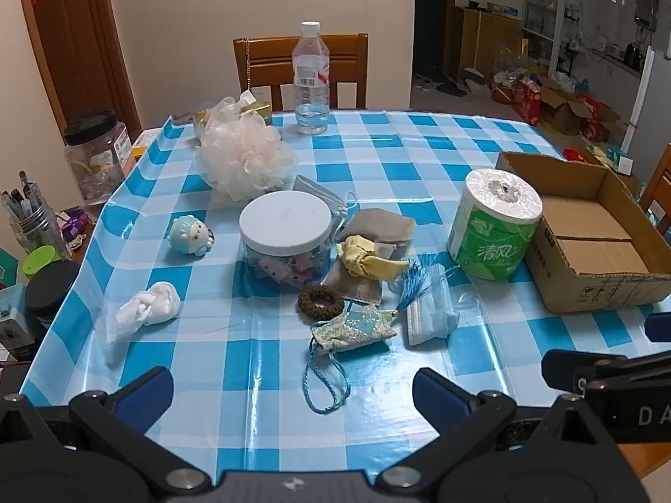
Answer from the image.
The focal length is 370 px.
the brown scrunchie @ 307,300 breadth	4.8 cm
the brown scrunchie @ 307,300 z-depth	37.9 cm
the yellow knotted cloth @ 359,257 depth value	38.1 cm
